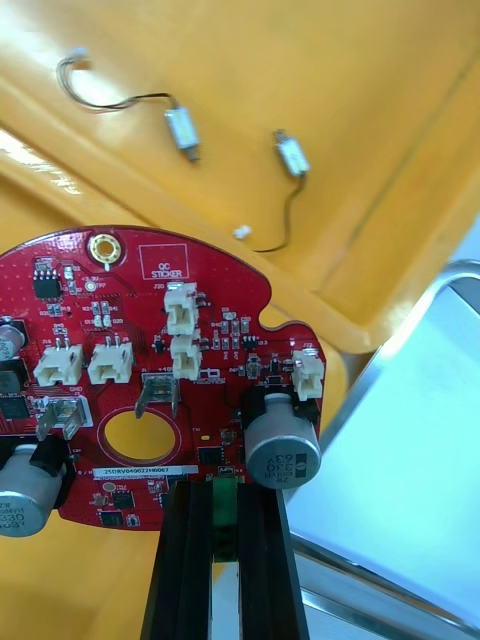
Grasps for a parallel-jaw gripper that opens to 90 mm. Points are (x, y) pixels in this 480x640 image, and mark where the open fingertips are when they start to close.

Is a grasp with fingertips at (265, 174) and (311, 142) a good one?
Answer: Yes

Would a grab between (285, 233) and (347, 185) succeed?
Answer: No

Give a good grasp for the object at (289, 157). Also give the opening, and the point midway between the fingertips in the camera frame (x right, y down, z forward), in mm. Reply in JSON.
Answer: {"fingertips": [[264, 169], [309, 141]], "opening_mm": 32, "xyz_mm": [34, -92, 233]}

